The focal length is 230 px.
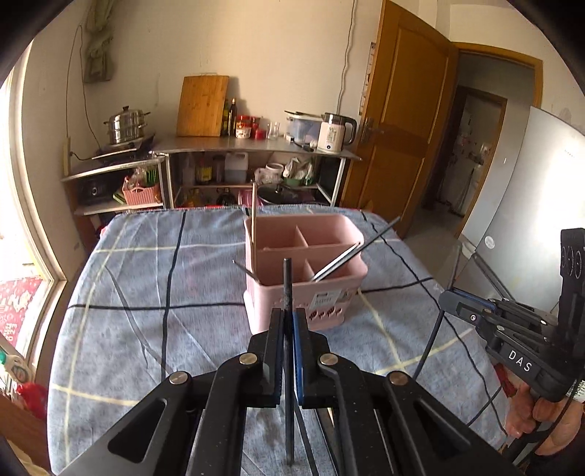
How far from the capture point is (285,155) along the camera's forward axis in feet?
5.07

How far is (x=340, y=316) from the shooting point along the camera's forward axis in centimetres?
33.4

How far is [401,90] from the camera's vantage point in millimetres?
1044

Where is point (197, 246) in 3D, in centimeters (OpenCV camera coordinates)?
(-18.4, -1.9, 42.7)

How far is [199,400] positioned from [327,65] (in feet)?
5.96

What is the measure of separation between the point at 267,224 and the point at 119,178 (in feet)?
4.29

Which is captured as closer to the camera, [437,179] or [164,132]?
[164,132]

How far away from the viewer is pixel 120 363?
217mm

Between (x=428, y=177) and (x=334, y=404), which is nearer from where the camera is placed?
(x=334, y=404)

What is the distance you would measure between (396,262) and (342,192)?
112.9cm

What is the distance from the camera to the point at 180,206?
1.31 meters

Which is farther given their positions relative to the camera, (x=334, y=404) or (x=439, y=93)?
(x=439, y=93)

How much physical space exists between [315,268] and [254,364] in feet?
0.75

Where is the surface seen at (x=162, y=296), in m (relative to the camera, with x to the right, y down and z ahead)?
(-0.206, 0.065, 0.319)

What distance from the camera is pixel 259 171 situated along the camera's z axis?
1478 mm

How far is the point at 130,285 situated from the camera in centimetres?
32.1

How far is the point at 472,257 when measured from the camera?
79.8cm

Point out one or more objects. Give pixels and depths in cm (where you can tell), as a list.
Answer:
- black chopstick (288,278): 14.0 cm
- blue-grey checked cloth (146,278): 33.9 cm
- fridge (523,183)
- wooden door (399,121): 119.9 cm
- metal shelf (256,145): 115.3 cm
- pink four-compartment basket (263,297): 24.5 cm
